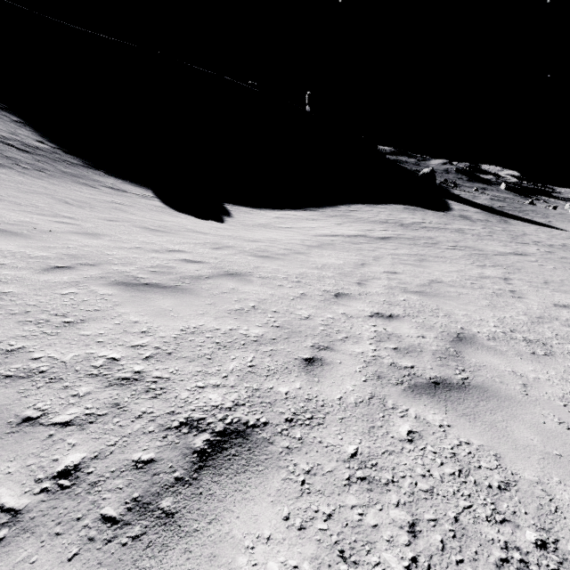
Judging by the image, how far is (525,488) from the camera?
2010mm

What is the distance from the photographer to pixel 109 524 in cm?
139

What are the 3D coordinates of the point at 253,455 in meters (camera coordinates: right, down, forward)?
(-0.21, 1.13, 1.89)

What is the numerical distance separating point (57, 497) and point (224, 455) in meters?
0.87

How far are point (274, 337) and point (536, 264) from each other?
51.6 feet

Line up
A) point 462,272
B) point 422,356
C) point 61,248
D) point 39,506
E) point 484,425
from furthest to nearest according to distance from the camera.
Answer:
1. point 462,272
2. point 61,248
3. point 422,356
4. point 484,425
5. point 39,506

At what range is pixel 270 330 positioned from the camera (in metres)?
3.63

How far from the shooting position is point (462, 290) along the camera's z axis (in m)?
7.46

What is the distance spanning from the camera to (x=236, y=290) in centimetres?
485

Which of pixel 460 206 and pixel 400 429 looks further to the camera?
pixel 460 206

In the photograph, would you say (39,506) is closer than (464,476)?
Yes

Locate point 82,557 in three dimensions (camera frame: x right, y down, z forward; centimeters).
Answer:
(-90, 120, 126)

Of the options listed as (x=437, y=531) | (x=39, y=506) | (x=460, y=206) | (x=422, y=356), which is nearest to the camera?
(x=39, y=506)

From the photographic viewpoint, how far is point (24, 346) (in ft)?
8.06

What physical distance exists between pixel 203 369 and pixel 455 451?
2184mm

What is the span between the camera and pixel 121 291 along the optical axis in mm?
3965

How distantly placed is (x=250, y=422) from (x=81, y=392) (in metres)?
1.26

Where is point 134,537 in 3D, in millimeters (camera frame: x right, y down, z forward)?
(-722, 1208, 1363)

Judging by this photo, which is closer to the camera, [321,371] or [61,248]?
[321,371]

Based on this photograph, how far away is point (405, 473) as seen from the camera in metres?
1.97

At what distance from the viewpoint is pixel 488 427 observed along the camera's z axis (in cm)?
255

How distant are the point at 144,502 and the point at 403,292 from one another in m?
6.26

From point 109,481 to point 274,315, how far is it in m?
2.76
